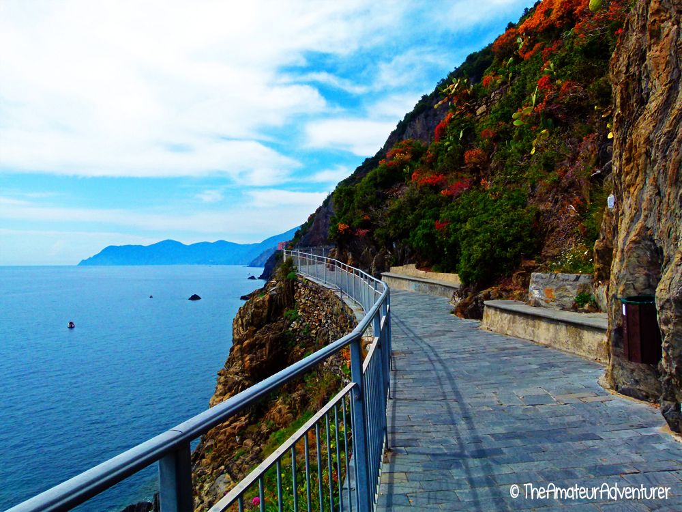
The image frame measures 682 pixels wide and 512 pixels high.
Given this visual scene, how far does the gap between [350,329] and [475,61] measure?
1379 inches

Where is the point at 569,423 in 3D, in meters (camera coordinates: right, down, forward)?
(2.28, 1.67, 4.51)

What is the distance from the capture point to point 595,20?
512 inches

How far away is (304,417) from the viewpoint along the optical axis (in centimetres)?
1047

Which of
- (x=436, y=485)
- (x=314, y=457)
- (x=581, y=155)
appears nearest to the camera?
(x=436, y=485)

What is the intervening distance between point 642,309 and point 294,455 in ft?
14.3

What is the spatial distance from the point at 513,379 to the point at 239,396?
549 centimetres

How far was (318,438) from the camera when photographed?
2.14 meters

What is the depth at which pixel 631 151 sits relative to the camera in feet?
17.1

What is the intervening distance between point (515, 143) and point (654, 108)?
11.6m

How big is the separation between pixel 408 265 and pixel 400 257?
1.94 meters

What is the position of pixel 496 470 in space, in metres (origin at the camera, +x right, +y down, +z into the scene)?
(1.26, 1.74, 3.67)

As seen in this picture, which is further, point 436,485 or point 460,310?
point 460,310

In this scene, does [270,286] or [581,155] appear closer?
[581,155]

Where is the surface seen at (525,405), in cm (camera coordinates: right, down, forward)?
(208, 168, 510)

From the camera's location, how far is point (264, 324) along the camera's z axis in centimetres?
2061

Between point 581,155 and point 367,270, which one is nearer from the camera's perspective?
point 581,155

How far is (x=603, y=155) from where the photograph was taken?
10477 mm

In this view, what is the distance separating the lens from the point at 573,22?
17.0 meters

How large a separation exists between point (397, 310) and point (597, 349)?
7.02m

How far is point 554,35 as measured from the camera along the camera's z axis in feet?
59.8

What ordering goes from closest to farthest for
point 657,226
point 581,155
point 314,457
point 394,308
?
1. point 657,226
2. point 314,457
3. point 581,155
4. point 394,308

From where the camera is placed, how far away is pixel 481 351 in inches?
309
